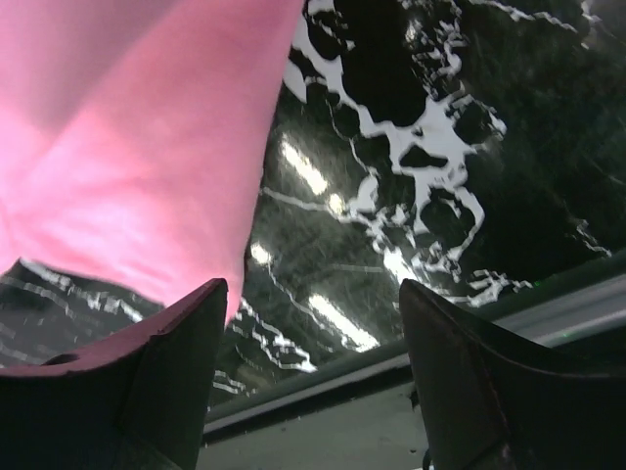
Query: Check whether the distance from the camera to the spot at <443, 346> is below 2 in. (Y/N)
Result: N.
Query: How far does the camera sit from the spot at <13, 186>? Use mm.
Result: 164 mm.
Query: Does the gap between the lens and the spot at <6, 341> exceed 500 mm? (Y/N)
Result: N.
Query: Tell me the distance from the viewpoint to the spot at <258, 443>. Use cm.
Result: 31.6 cm.
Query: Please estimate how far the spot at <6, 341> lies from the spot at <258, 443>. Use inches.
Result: 7.8 in.
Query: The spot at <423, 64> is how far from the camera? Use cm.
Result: 12.1 cm.
